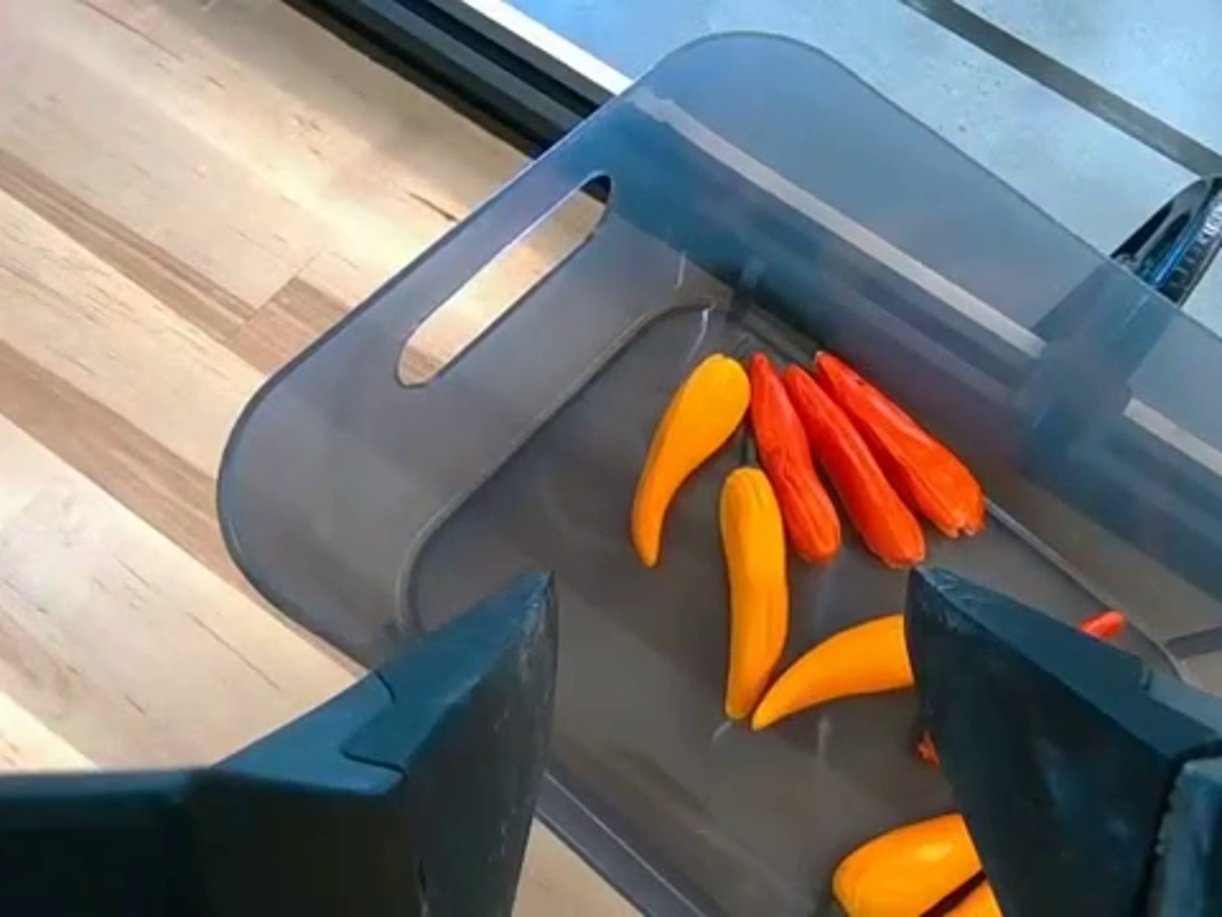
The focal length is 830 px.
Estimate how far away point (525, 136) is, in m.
0.24
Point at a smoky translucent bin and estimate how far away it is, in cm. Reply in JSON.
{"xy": [500, 383], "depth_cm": 21.6}
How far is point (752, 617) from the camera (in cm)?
19.2
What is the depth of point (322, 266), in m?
0.22
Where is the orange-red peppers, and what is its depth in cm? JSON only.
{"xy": [821, 510], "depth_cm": 19.8}
